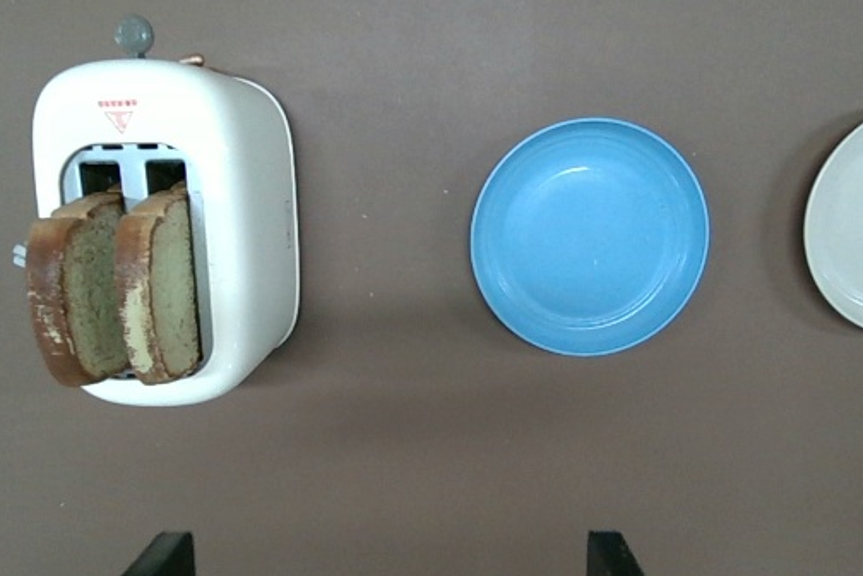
Question: If the robot turns its camera a little to the right, does the blue plate @ (x=591, y=213) move toward the middle of the view?
Answer: yes

Question: With the camera turning leftward, would whatever is at the centre of the current view leave the shot earlier or later than the blue plate @ (x=591, y=213)?
Answer: later

